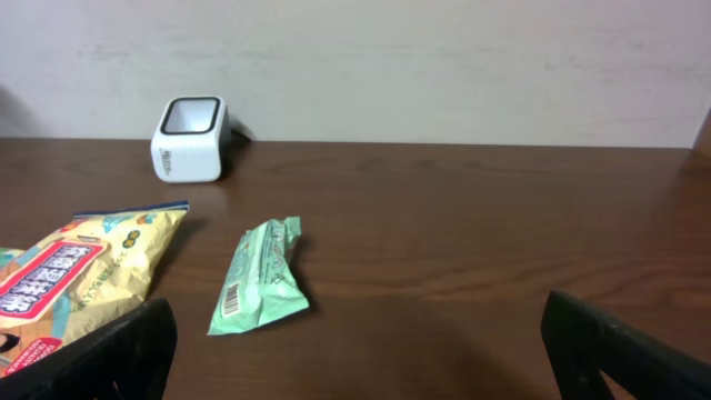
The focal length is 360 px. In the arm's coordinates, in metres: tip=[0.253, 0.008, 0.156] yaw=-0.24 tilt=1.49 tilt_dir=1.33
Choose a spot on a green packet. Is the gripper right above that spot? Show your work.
Green packet: at (260, 295)
Going straight down, the gripper lands: below the picture
Error right in the picture ≈ -0.074 m
Error up in the picture ≈ 0.142 m
Picture right, in the arm's axes = (cos(yaw), sin(yaw)) = (cos(-0.24), sin(-0.24)) = (0.971, -0.238)
Picture up, in the arm's axes = (-sin(yaw), cos(yaw)) = (0.238, 0.971)
Move = error right × picture right + error up × picture up = -0.074 × (0.971, -0.238) + 0.142 × (0.238, 0.971) = (-0.038, 0.155) m
Target = tip + move = (0.253, 0.008) + (-0.038, 0.155) = (0.215, 0.163) m
Distance to move = √((-0.038)² + 0.155²) = 0.160 m
Lined up (within 0.02 m)? 0.160 ≥ 0.02, so no
